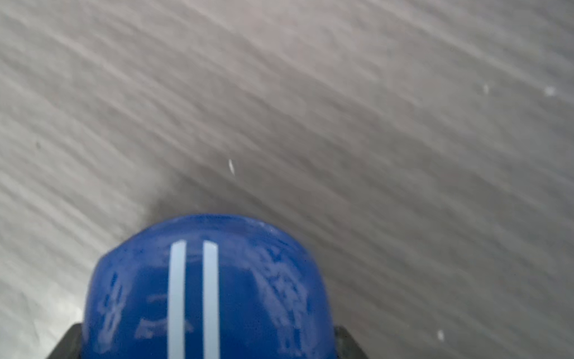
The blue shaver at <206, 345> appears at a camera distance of seven centimetres.
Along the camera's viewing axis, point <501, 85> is ten centimetres out.
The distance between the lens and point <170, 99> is ten centimetres.
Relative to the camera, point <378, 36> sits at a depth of ten centimetres.
